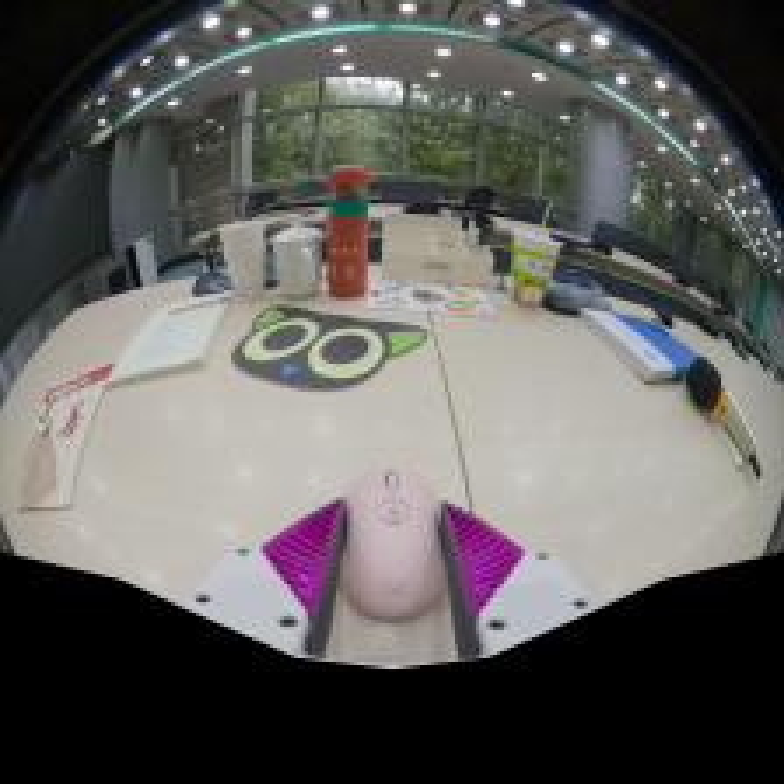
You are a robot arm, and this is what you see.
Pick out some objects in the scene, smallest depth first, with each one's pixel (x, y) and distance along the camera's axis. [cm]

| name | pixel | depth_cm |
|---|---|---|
| black cat-shaped mouse pad | [295, 348] | 35.6 |
| white paper notebook | [176, 337] | 36.1 |
| red thermos bottle | [344, 187] | 37.0 |
| white paper cup | [243, 243] | 40.2 |
| white mug | [295, 250] | 41.8 |
| colorful sticker sheet | [383, 295] | 49.3 |
| beige storage box | [414, 246] | 56.5 |

